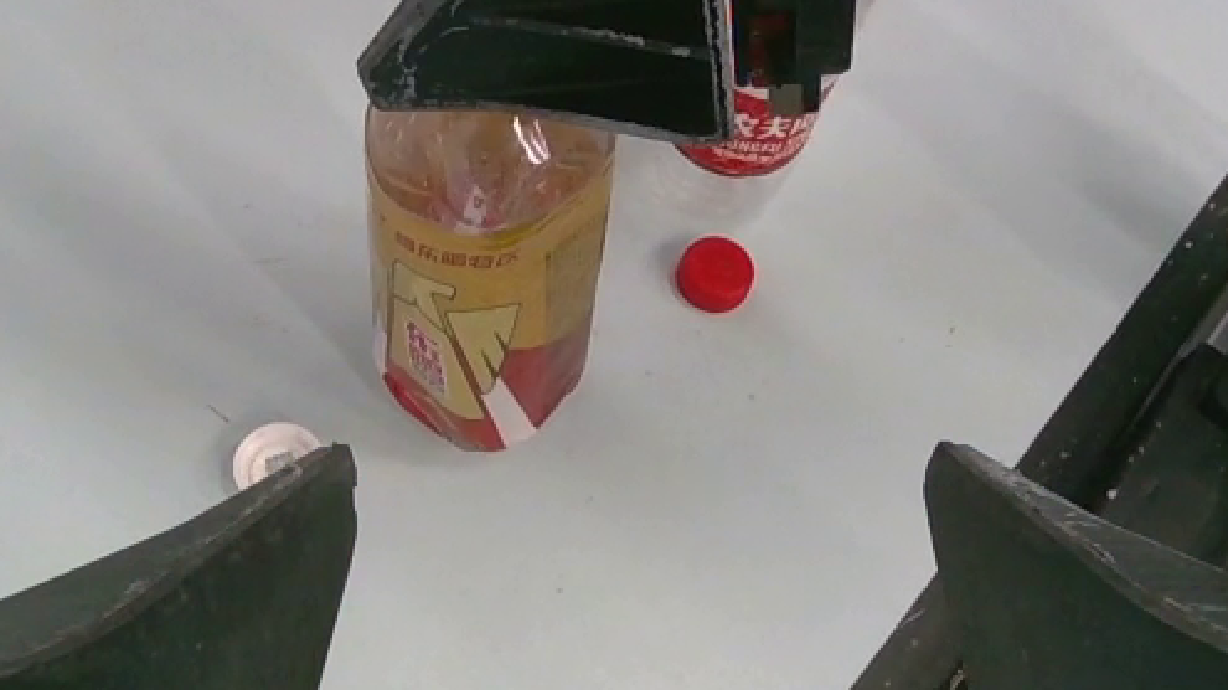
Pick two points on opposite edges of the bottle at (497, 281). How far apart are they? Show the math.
True size ≈ 6.4 cm
Edge pixels: (374, 274), (594, 288)
Size in pixels = √((594 − 374)² + (288 − 274)²) = 220 px
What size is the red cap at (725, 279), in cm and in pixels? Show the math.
True size ≈ 3.1 cm
Edge pixels: (683, 258), (750, 292)
Size in pixels = √((750 − 683)² + (292 − 258)²) = 75 px
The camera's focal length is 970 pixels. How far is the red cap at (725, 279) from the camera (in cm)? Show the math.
Distance = focal length × true size / size in pixels = 970 × 3.1 / 75 = 40.1 cm
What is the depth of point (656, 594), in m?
0.355
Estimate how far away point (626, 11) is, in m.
0.191
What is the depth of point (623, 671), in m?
0.341
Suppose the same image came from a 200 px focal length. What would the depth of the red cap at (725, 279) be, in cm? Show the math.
Distance = focal length × true size / size in pixels = 200 × 3.1 / 75 = 8.3 cm
